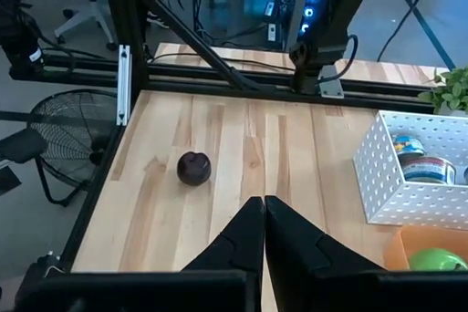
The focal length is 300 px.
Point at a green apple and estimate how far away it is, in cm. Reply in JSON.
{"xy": [431, 259], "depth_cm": 38.5}
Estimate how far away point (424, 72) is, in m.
0.763
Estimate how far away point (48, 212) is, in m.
1.366
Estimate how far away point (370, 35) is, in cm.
257.0
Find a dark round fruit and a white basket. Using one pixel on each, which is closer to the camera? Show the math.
Dark round fruit: pixel (193, 165), depth ≈ 48.1 cm
White basket: pixel (459, 206), depth ≈ 43.0 cm
Comparison: 43.0 < 48.1
Closer: white basket
